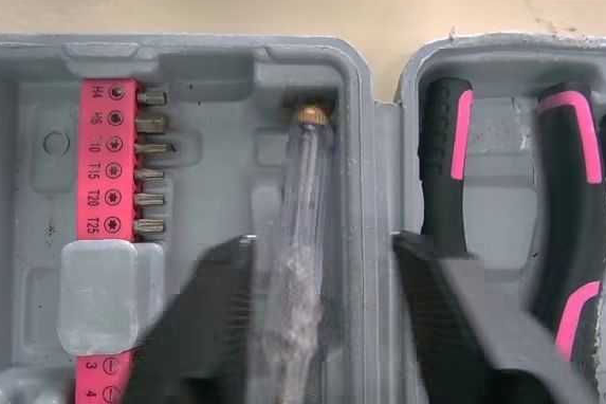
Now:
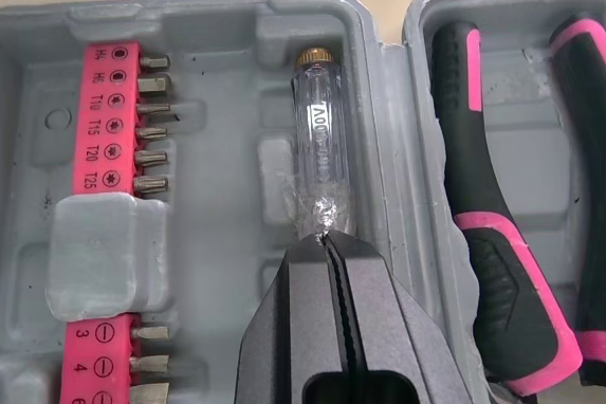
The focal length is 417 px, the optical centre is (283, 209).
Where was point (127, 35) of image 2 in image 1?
[124, 73]
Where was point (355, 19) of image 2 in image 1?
[353, 76]
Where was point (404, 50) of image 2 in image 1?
[397, 109]
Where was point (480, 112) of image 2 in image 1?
[461, 180]
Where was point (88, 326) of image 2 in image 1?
[96, 359]
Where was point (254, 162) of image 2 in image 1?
[246, 205]
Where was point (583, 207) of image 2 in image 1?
[539, 263]
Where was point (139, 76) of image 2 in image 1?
[136, 116]
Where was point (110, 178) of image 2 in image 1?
[111, 224]
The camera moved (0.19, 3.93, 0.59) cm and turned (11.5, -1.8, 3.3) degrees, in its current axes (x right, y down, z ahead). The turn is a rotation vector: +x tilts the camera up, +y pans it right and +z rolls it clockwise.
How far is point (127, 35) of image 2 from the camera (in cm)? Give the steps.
In image 1: (124, 73)
Lens distortion: small
Without the rotation = (124, 73) rotated by (-11.5, 1.8, -3.3) degrees = (140, 170)
Disparity in y = 170 - 35 = 135 px
Pixels from centre = 170 - 209 = -39 px
Depth = (focal length * move down - pixels from centre * move ahead) / disparity = (417 * 3.93 - (-39) * 0.59) / 135 = (1638.81 - (-23.01)) / 135 = 1661.82 / 135 = 12.3 cm
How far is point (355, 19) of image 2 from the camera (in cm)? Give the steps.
In image 1: (353, 76)
Lens distortion: small
Without the rotation = (353, 76) rotated by (-11.5, 1.8, -3.3) degrees = (358, 159)
Disparity in y = 159 - 19 = 140 px
Pixels from centre = 159 - 209 = -50 px
Depth = (focal length * move down - pixels from centre * move ahead) / disparity = (417 * 3.93 - (-50) * 0.59) / 140 = (1638.81 - (-29.5)) / 140 = 1668.31 / 140 = 11.9 cm
